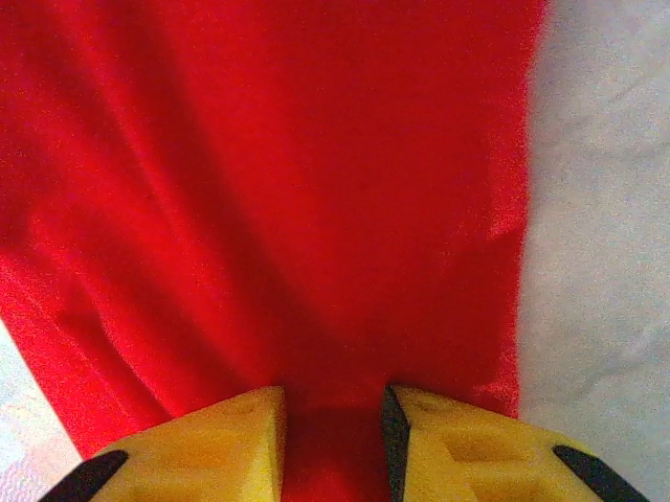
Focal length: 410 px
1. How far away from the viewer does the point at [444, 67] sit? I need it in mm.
The distance from the camera to the point at [444, 67] is 64 mm.
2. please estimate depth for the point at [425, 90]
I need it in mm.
The estimated depth of the point at [425, 90] from the camera is 67 mm.
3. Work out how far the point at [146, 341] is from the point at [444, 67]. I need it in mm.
Taking depth into account, the point at [146, 341] and the point at [444, 67] are 94 mm apart.
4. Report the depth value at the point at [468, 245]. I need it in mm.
Looking through the camera, the point at [468, 245] is about 70 mm away.
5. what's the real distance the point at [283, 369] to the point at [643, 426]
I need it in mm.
The distance of the point at [283, 369] from the point at [643, 426] is about 69 mm.
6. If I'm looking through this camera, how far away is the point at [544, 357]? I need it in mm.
The camera sees the point at [544, 357] at a depth of 71 mm.
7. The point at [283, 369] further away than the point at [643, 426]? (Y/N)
Y
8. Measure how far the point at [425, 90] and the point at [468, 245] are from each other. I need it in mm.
The distance from the point at [425, 90] to the point at [468, 245] is 27 mm.
